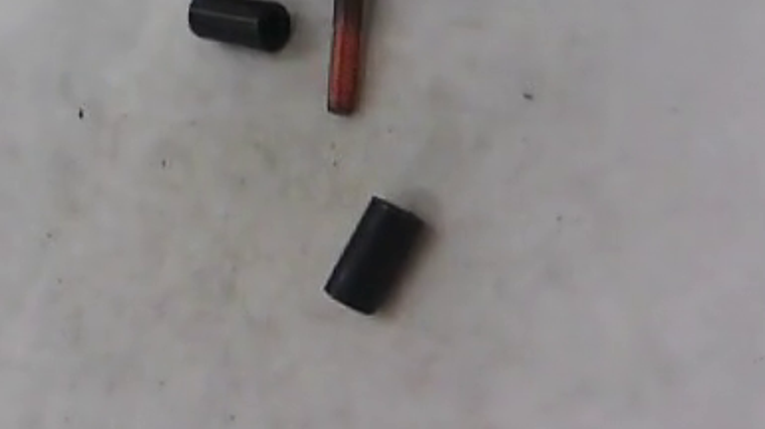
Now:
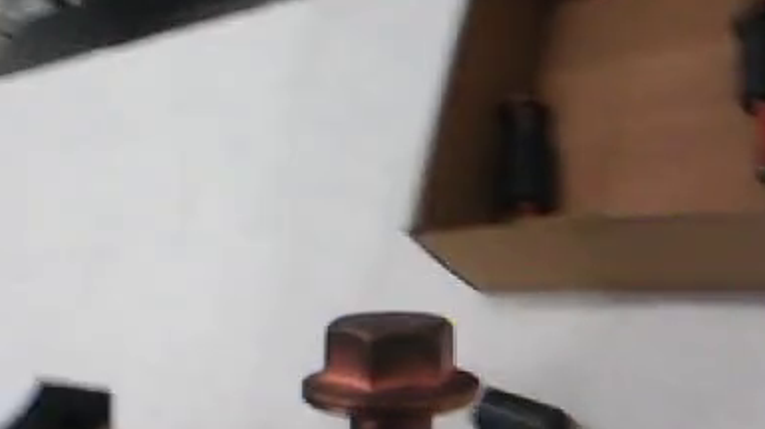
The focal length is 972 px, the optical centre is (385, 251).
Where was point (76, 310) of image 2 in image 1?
out of view
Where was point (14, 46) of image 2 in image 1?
out of view
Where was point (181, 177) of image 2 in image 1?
out of view
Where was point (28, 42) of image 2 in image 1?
out of view
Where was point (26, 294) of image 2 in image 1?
out of view
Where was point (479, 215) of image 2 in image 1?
out of view
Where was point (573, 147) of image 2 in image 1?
out of view
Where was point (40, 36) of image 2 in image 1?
out of view
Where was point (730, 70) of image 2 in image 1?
out of view
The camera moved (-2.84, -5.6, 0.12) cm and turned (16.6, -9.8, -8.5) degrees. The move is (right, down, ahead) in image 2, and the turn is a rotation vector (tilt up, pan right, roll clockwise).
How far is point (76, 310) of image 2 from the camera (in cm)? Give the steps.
In image 1: out of view, so can't triangulate
Estimated depth ~ 57.0 cm
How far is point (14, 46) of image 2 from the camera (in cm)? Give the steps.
In image 1: out of view, so can't triangulate
Estimated depth ~ 81.2 cm
